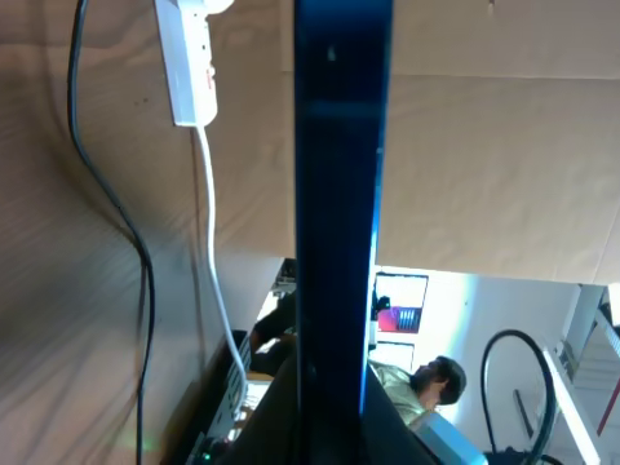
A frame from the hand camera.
[request] Tell me how far into the scene the spot at (287, 198) sits, measured from the camera. Answer in cm. A rough figure will do.
[reply] Roughly 92 cm
[request] Tell me how far into the scene the phone at (340, 194) sits, measured from the camera. Answer in cm. A rough figure will do.
[reply] Roughly 5 cm
[request] Tell me how far into the scene the spot at (284, 253) sits, measured from the camera. Answer in cm. A rough figure will do.
[reply] Roughly 94 cm
[request] Tell me how far into the scene the spot at (149, 35) sits, measured from the camera. Answer in cm. A rough figure will do.
[reply] Roughly 36 cm
